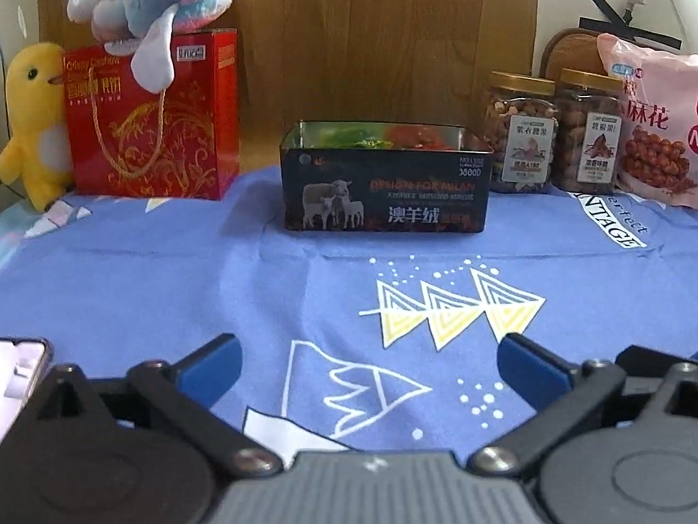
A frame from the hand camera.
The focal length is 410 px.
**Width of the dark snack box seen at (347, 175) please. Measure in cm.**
About 19.5 centimetres.

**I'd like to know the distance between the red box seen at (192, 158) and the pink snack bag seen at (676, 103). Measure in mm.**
About 632 millimetres.

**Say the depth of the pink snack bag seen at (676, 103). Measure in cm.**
About 42.8 centimetres.

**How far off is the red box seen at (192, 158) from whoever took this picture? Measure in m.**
About 0.420 metres.

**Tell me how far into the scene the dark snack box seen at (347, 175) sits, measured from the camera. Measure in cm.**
About 36.9 centimetres.

